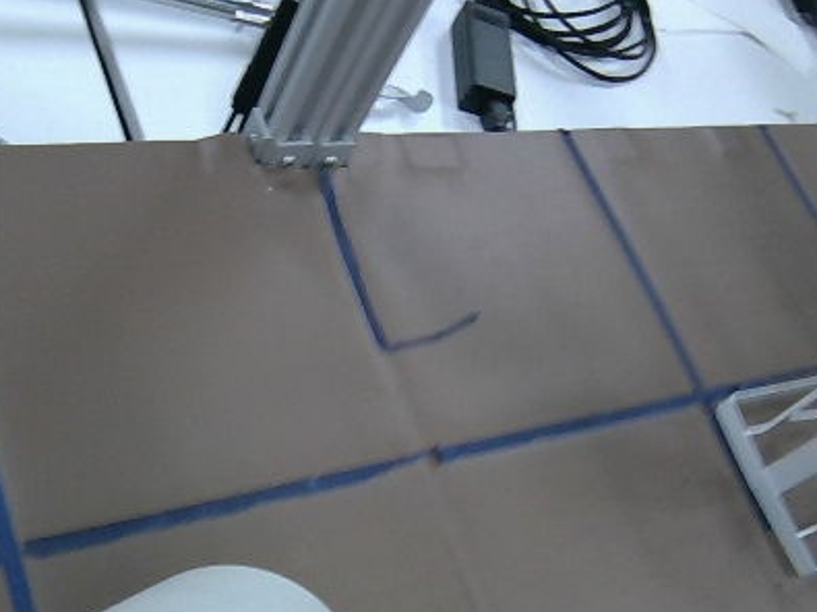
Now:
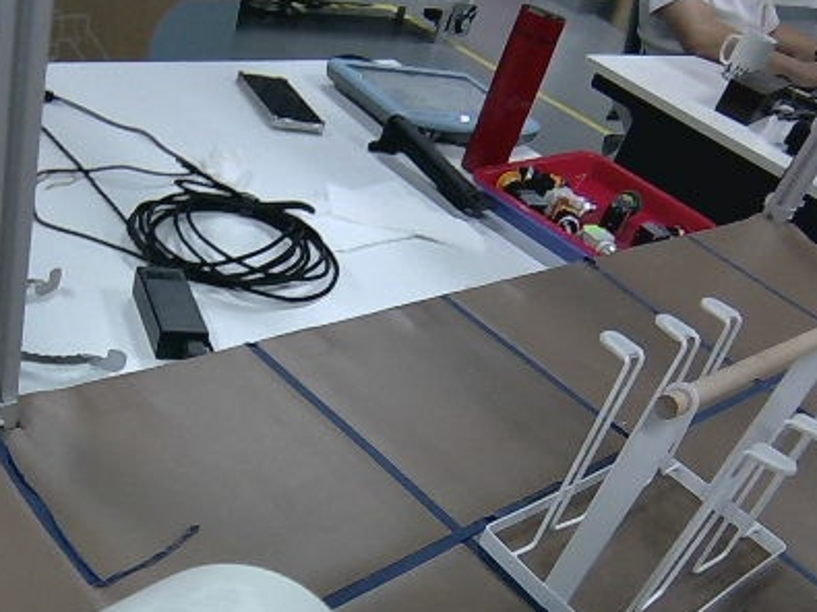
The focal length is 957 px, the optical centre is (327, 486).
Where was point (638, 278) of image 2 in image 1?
out of view
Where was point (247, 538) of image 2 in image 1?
[516, 340]
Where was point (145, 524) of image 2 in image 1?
[433, 299]
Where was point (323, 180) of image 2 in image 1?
out of view
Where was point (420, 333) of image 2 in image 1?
[728, 165]
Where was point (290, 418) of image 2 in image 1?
[582, 227]
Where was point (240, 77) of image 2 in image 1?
out of view
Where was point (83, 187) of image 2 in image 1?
out of view
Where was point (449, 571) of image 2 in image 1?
[681, 429]
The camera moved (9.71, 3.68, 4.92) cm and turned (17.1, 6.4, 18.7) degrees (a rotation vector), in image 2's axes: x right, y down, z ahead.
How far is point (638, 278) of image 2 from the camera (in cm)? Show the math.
In image 1: out of view, so can't triangulate
Depth: about 105.6 cm
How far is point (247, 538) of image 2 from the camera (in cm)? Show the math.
In image 1: (516, 340)
Lens distortion: small
With the camera's turn undone = (516, 340) rotated by (-17.1, -6.4, -18.7) degrees = (398, 588)
Parallax in x = 398 - 247 = 151 px
Pixels from centre = 398 - 327 = 71 px
Depth = (focal length * move right - pixels from centre * move ahead) / parallax = (957 * 9.71 - 71 * 4.92) / 151 = (9292.47 - 349.32) / 151 = 8943.15 / 151 = 59.2 cm
